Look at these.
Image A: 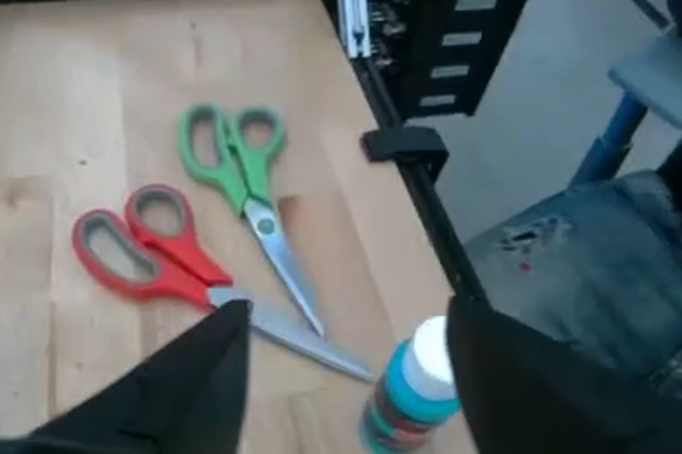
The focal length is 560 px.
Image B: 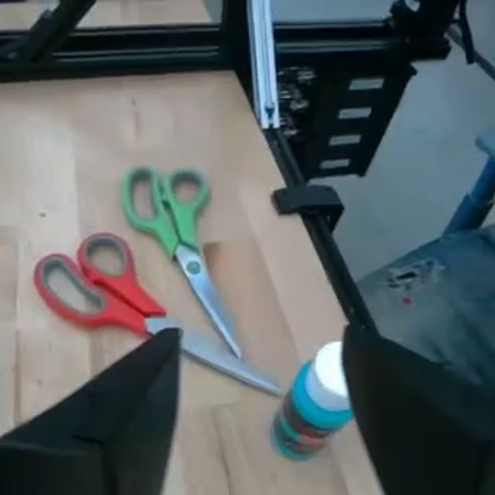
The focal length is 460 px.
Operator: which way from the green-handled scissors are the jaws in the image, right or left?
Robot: Right.
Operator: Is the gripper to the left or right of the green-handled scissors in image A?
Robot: Right.
